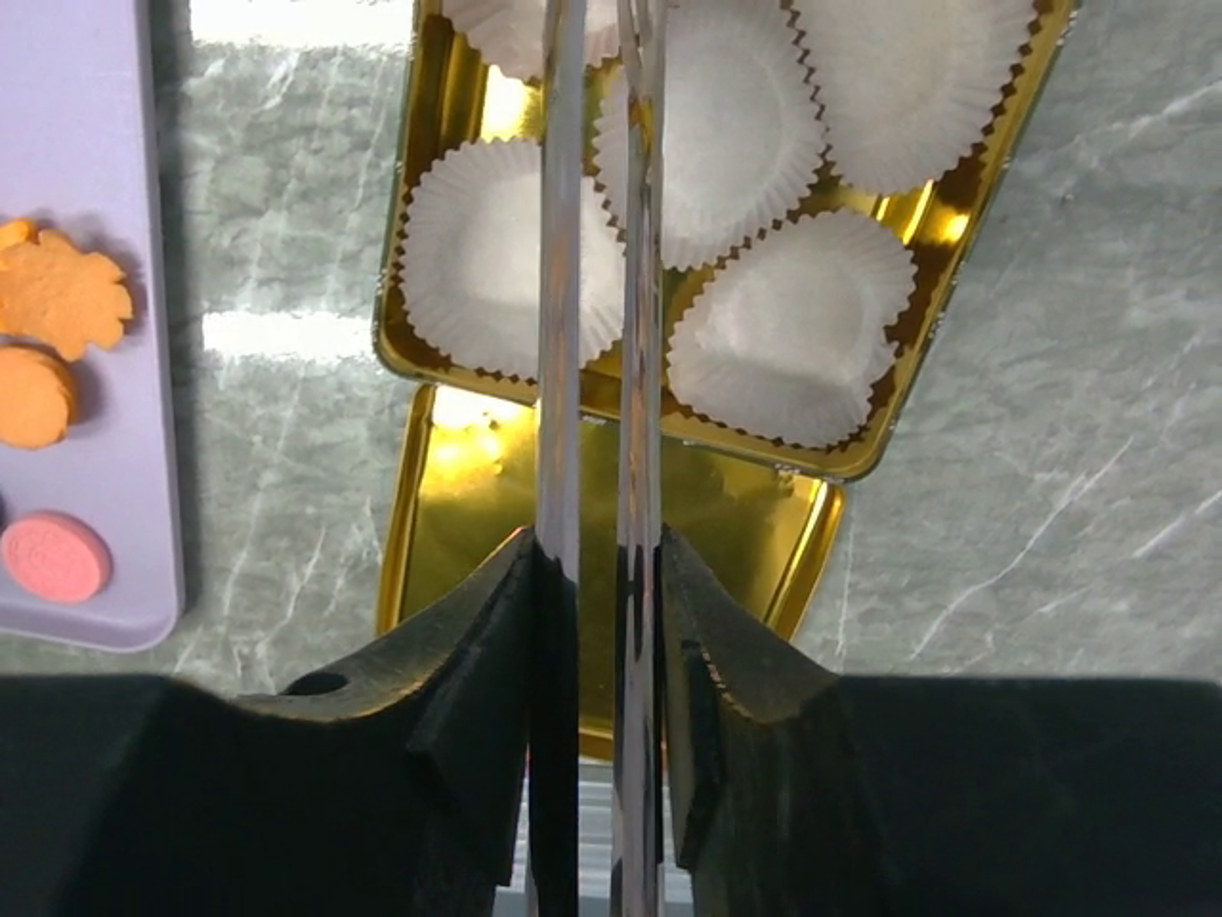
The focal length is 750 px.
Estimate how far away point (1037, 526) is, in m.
0.32
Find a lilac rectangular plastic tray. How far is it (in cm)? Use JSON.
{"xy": [79, 134], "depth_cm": 25.9}
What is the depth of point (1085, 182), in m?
0.26
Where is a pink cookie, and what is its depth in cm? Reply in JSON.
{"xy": [58, 558], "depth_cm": 32.9}
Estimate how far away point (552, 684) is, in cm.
12.0
